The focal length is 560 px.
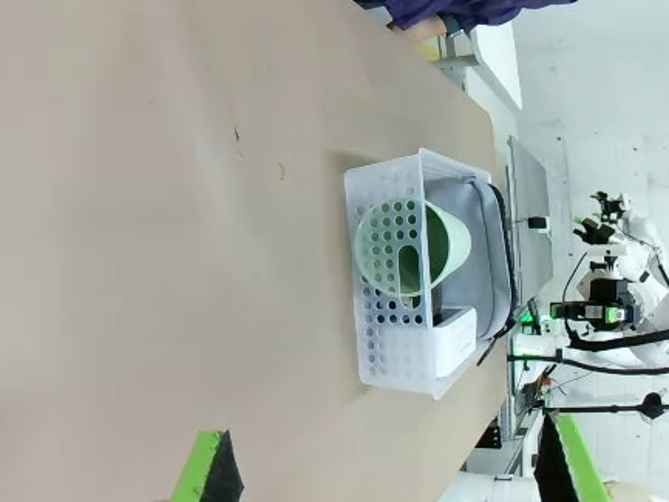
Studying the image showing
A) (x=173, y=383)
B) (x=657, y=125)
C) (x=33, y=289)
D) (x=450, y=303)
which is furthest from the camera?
(x=657, y=125)

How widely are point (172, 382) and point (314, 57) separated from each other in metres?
0.299

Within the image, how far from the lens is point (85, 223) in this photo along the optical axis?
0.249m

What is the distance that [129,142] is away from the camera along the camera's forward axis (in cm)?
27.7

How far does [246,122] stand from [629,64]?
3.563 metres

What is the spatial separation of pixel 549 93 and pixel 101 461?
3.679 meters

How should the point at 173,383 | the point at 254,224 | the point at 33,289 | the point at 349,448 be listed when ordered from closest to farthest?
the point at 33,289
the point at 173,383
the point at 254,224
the point at 349,448

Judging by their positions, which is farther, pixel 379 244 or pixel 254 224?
pixel 379 244

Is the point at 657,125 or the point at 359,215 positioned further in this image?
the point at 657,125

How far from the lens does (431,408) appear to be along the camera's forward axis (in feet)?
2.199

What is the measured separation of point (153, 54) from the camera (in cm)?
29.4

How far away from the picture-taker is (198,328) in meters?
0.315

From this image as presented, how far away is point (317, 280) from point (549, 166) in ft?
10.999

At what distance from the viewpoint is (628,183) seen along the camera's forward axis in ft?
10.470

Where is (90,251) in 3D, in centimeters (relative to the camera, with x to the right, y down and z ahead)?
(-11.7, -0.1, 25.1)

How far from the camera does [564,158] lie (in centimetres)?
337.5

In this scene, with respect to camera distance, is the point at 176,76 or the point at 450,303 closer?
the point at 176,76

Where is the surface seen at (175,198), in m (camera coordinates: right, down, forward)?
(-0.090, -0.030, 0.306)

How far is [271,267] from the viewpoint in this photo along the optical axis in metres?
0.385

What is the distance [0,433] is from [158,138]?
0.572 feet

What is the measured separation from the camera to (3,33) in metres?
0.207

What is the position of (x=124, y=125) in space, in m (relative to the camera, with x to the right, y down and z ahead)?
(-0.110, -0.066, 0.274)

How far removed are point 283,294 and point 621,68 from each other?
11.663 ft
